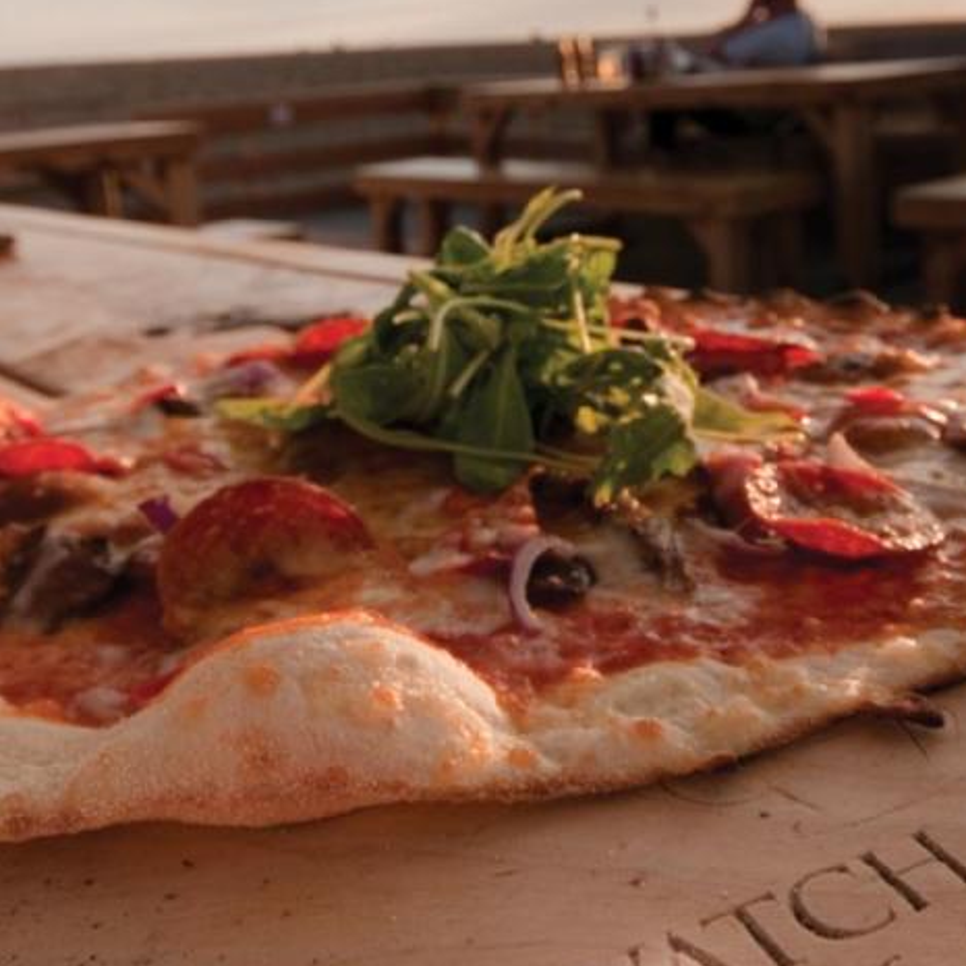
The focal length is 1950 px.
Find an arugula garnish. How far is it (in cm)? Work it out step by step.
Pixel: (517, 370)
Endpoints: (218, 405), (790, 423)
Size in the image = sqrt((790 - 218)^2 + (423 - 405)^2) = 572 px
Physical size: about 12.0 cm
Depth = focal length * physical size / size in the image = 1950 * 12.0 / 572 = 40.9 cm
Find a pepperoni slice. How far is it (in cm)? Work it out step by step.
Pixel: (830, 508)
Endpoints: (718, 481), (942, 533)
Size in the image = sqrt((942 - 718)^2 + (533 - 481)^2) = 230 px
Physical size: about 4.3 cm
Depth = focal length * physical size / size in the image = 1950 * 4.3 / 230 = 36.5 cm
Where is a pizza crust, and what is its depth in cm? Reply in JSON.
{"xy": [357, 685], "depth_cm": 27.5}
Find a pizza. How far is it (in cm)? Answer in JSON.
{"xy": [432, 554], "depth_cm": 35.3}
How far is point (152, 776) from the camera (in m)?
0.264
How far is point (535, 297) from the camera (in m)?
0.422
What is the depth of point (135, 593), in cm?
34.7
